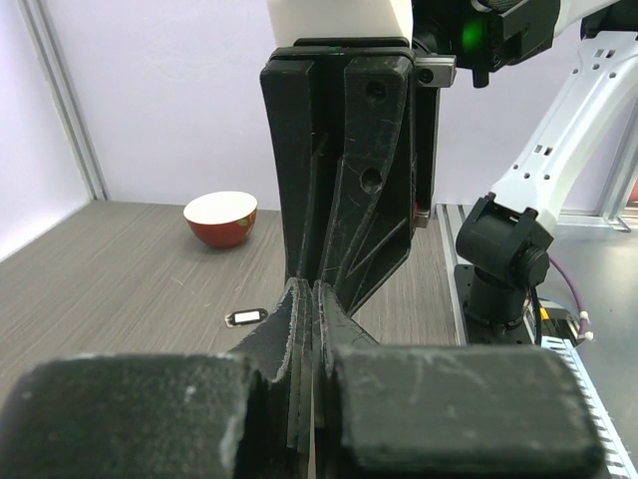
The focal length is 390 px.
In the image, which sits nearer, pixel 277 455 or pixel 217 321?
pixel 277 455

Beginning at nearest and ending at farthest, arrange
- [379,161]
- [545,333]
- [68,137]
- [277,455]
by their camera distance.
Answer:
[277,455] → [379,161] → [545,333] → [68,137]

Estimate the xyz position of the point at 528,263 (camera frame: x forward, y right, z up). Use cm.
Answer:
(38.5, 20.7, -2.2)

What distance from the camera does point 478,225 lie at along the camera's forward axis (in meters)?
0.414

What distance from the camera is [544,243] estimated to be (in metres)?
0.397

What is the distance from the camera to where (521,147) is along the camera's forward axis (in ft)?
2.222

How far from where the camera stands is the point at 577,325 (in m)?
0.470

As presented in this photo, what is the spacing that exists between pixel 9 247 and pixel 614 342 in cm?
89.9

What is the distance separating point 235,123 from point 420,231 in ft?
1.271

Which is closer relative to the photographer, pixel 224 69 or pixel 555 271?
pixel 555 271

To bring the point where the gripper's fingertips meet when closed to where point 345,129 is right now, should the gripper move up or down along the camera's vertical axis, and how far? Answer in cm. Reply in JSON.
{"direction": "up", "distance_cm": 6.2}

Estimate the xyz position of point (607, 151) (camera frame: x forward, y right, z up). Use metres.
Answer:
(0.648, 0.482, 0.151)

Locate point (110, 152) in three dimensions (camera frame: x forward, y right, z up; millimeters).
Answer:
(810, -437, 186)

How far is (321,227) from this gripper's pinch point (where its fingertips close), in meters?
0.034

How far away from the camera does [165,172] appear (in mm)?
806

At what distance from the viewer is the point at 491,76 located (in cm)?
62.8

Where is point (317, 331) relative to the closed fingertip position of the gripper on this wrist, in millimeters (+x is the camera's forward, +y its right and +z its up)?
(-55, 3, -3)

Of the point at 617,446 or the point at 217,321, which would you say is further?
the point at 217,321

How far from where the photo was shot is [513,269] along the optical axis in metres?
0.393

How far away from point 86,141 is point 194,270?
0.440m

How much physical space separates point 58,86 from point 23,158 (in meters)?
0.156

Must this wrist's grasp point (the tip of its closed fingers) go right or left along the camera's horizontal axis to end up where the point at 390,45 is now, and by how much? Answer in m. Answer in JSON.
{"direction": "right", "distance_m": 0.030}

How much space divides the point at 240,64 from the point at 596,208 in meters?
0.679

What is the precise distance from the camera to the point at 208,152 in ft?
2.506

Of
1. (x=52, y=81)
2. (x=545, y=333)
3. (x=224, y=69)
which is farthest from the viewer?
(x=52, y=81)

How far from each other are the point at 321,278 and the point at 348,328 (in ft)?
0.223

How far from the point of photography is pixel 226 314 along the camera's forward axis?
19.80 inches
